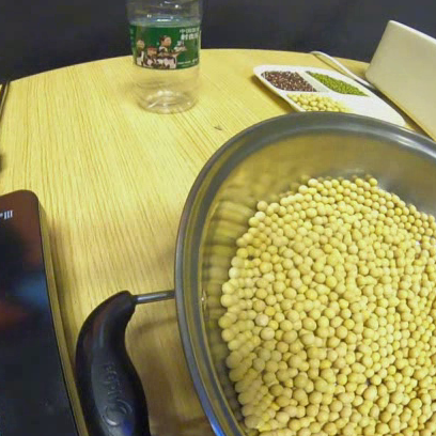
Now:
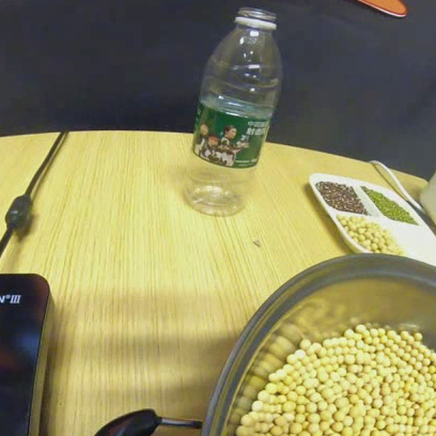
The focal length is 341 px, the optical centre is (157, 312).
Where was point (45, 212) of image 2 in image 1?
[11, 148]
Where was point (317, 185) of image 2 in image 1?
[263, 74]
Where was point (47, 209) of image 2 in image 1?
[12, 146]
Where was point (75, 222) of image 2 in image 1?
[41, 150]
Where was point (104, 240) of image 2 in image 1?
[74, 158]
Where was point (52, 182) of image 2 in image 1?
[9, 123]
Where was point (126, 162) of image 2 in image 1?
[73, 91]
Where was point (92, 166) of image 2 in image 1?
[42, 101]
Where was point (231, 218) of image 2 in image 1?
[188, 112]
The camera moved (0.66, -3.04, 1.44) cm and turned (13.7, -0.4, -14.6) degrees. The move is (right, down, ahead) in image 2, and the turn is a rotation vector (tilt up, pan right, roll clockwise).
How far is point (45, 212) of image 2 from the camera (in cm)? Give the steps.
In image 1: (11, 148)
Lens distortion: too large to triangulate
Estimated depth ≈ 29.7 cm
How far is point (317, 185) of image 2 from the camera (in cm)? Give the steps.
In image 1: (263, 74)
Lens distortion: too large to triangulate
Estimated depth ≈ 35.8 cm
